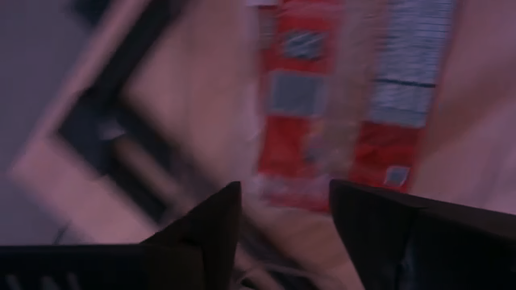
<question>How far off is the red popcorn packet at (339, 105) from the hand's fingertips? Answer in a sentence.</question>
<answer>Right now, the red popcorn packet at (339, 105) is 0.14 meters from the gripper tips.</answer>
